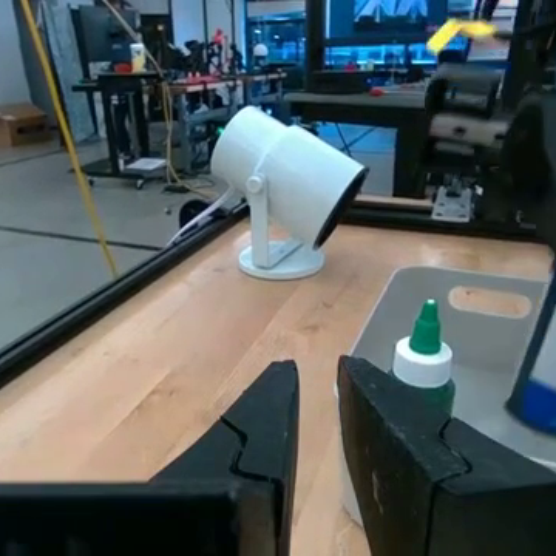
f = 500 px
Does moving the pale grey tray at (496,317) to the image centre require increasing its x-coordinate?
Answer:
no
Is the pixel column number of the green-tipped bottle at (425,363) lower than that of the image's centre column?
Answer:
no
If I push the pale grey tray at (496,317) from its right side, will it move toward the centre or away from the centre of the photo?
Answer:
toward the centre
